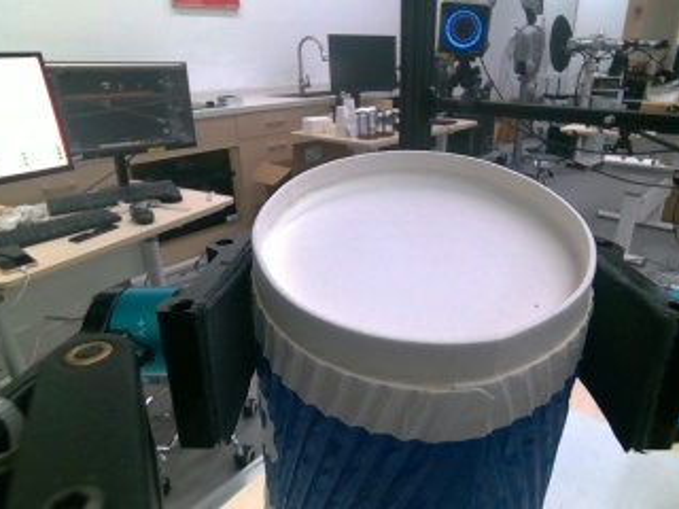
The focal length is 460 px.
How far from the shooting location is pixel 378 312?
0.233 feet

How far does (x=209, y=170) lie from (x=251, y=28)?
115.2 centimetres

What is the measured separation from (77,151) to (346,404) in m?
1.87

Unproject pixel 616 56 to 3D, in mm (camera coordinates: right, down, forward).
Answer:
(2524, -1809, 4016)

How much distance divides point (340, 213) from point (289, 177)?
2609mm

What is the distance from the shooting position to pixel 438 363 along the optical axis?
63 millimetres

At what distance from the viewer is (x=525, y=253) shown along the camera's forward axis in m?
0.08

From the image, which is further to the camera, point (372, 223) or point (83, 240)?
point (83, 240)

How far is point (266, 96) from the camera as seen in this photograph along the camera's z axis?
10.614 ft

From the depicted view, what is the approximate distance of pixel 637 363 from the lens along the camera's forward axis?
7.5 centimetres

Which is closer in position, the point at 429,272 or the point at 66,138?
the point at 429,272

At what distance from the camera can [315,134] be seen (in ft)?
8.05

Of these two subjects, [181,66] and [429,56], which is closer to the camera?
[429,56]

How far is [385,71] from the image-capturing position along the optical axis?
121.28 inches

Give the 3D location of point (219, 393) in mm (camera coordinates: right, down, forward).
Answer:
(-20, 24, 80)

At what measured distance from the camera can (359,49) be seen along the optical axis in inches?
116.09

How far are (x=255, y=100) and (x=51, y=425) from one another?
125.81 inches

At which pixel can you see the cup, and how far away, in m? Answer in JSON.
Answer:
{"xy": [425, 266], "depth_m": 0.081}
